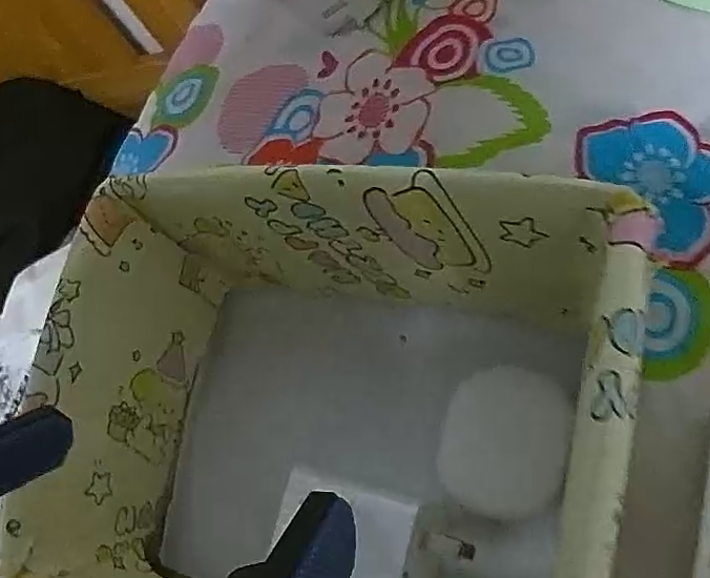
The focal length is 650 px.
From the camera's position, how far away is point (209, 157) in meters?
0.37

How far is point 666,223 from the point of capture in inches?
9.66

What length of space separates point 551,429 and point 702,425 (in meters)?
0.06

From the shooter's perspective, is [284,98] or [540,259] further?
[284,98]

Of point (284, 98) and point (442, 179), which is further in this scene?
point (284, 98)

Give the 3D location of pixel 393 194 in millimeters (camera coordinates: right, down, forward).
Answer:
(11, -27, 188)

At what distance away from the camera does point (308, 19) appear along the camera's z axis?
38.7cm

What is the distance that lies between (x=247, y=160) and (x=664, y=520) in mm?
275

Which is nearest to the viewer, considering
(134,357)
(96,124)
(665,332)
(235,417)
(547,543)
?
(547,543)

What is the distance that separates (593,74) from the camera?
291 millimetres

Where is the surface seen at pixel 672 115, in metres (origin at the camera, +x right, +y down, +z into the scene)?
(0.142, -0.084, 0.266)

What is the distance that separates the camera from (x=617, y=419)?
0.14 metres

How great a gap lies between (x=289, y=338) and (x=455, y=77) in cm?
15.6

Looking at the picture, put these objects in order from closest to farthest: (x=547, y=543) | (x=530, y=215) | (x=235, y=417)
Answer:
(x=530, y=215), (x=547, y=543), (x=235, y=417)

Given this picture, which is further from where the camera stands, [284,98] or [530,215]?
[284,98]

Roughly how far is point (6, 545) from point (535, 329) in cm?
21.6

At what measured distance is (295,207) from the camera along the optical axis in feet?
0.69

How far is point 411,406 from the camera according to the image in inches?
9.92

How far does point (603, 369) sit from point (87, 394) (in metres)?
0.19

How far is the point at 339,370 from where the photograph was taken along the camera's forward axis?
26.9cm

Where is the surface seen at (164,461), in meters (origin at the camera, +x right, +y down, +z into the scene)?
(-0.086, 0.072, 0.269)

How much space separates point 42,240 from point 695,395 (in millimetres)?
749

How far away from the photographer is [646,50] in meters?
0.29
